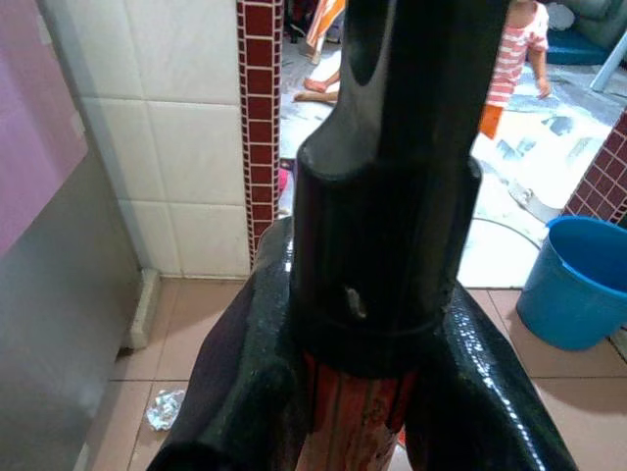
dist the point at (59, 376) to the red handle seen at (352, 436)?
Approximately 71.4 cm.

what is distance of the red handle seen at (352, 436) to the camera
Approximately 6.9 cm.

What's the camera-distance offset of the point at (120, 81) beyond the point at (40, 127)?
Approximately 18.1 cm.

please estimate depth for the point at (508, 210)
Approximately 145.9 cm.

Quick one: depth of the point at (138, 387)?
Approximately 86.1 cm.

please estimate depth for the point at (203, 90)
Approximately 75.9 cm.

What distance is the point at (174, 113) from the camera at?
Approximately 79.0 cm.

For this image, is the point at (59, 376) less than 30 cm away from the camera? Return a boolean.
False

